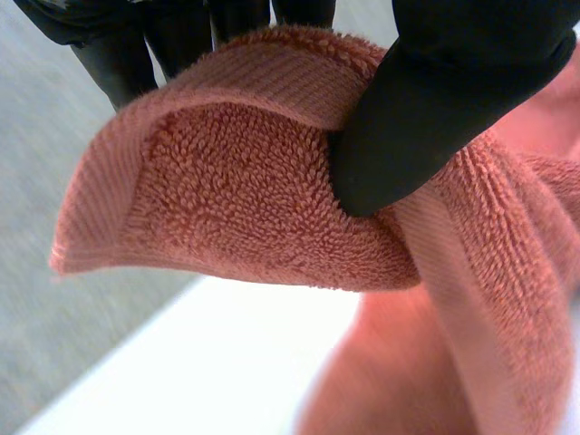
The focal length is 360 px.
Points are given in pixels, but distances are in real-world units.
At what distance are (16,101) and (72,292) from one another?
30.6 cm

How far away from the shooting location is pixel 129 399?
1.387ft

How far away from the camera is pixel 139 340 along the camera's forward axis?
1.881ft

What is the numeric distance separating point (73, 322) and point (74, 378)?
9.3 cm

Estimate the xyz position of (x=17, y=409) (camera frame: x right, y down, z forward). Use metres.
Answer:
(-0.421, 0.291, 0.545)

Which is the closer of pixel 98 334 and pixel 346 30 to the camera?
pixel 98 334

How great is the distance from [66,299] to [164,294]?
15.1 centimetres

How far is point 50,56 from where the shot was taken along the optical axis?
1.806ft

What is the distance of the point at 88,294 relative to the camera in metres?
0.58

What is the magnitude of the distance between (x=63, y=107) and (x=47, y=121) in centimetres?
3.4

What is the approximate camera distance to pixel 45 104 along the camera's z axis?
21.62 inches

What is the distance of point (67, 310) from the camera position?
1.873 ft

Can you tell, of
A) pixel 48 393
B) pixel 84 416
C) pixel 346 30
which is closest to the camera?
pixel 84 416

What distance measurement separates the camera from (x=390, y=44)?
86.2 centimetres

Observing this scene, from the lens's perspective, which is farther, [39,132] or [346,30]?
[346,30]

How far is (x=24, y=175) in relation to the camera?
539 mm

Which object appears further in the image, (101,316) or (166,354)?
(101,316)

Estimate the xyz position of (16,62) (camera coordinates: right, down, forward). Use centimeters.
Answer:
(-41.3, -23.8, 53.2)

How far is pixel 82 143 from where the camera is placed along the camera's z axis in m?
0.57

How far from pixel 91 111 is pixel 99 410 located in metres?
0.45

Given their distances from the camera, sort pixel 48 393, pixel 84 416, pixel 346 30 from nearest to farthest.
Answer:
1. pixel 84 416
2. pixel 48 393
3. pixel 346 30

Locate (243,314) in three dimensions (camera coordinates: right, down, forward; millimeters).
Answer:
(-60, 117, 446)

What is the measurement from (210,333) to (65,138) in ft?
1.29
